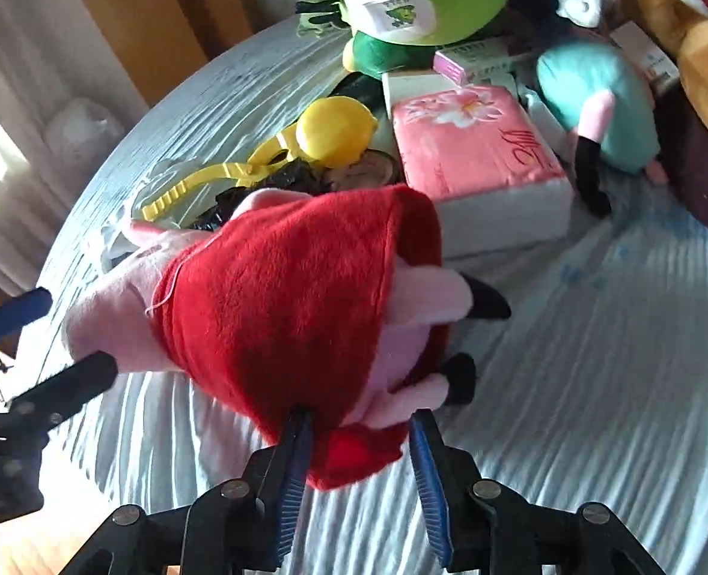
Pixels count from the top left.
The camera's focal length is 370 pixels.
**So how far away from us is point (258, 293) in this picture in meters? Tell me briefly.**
Close to 0.114 m.

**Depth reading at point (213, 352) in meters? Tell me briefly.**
0.116 m.

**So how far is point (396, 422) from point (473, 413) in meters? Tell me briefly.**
About 0.045 m apart.

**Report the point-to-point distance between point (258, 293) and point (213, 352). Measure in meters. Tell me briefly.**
~0.026 m

